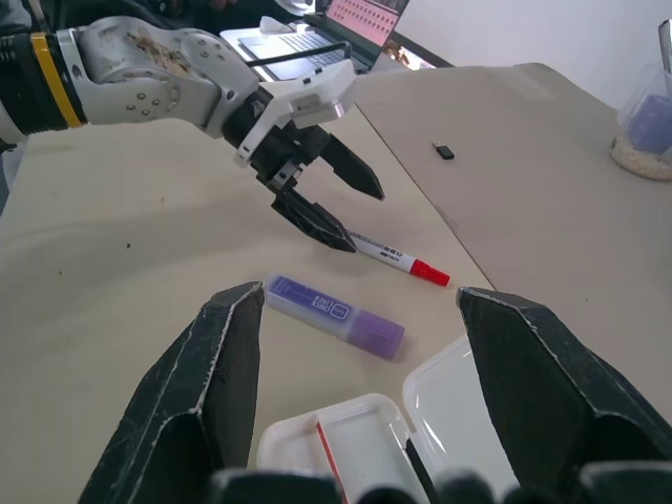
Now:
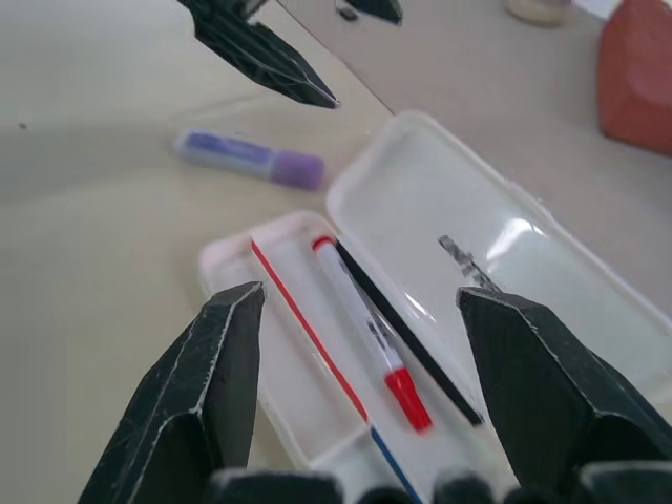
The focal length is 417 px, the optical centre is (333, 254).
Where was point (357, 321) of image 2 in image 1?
out of view
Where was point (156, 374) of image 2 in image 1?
on the gripper
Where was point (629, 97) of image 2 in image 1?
out of view
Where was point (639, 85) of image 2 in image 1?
out of view
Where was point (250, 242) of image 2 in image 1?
[315, 420]
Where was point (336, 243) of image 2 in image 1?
[407, 438]
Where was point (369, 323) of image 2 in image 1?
out of view
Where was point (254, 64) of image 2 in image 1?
moved
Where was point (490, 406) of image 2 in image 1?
on the gripper
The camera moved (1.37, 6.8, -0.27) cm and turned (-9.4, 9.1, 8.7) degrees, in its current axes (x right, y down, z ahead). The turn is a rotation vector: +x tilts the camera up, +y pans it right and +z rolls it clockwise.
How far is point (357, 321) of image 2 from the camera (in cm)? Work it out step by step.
Match in image 1: out of view, so can't triangulate
Estimated depth ≈ 23.2 cm
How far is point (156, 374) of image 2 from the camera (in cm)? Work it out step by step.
Match in image 1: it moves with the camera, so can't triangulate
Estimated depth ≈ 6.5 cm
